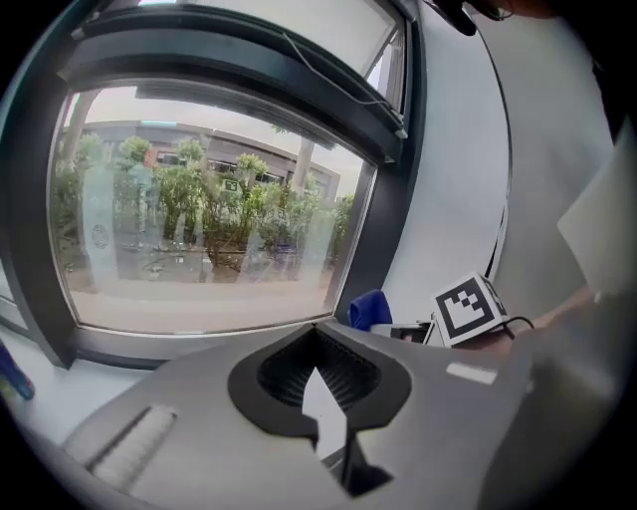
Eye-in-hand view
camera depth of the surface at [394, 279]: 42.6 centimetres.
camera depth of the surface at [437, 155]: 31.2 centimetres.
camera depth of the surface at [432, 265]: 34.0 centimetres.
camera depth of the surface at [410, 298]: 38.4 centimetres.
camera depth of the surface at [430, 343]: 13.0 centimetres.
camera depth of the surface at [259, 324]: 45.1 centimetres.
the surface at [225, 309] z-depth: 39.7 centimetres.
